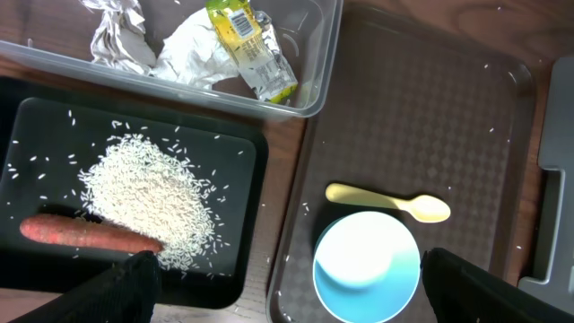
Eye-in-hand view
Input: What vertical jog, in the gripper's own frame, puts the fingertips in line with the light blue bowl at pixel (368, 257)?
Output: 18.3 cm down.
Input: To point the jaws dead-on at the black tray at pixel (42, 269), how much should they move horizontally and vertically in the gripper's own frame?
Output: 25.3 cm to the left, then 15.7 cm down.
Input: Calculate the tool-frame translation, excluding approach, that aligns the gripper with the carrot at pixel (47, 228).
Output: 23.5 cm to the left, then 10.9 cm down.
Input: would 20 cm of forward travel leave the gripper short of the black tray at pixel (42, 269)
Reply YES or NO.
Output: NO.
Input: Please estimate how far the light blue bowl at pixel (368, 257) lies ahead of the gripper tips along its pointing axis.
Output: 19.2 cm.
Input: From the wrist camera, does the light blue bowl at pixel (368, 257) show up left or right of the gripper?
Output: Right.
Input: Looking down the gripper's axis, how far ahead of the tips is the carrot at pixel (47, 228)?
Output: 15.1 cm.
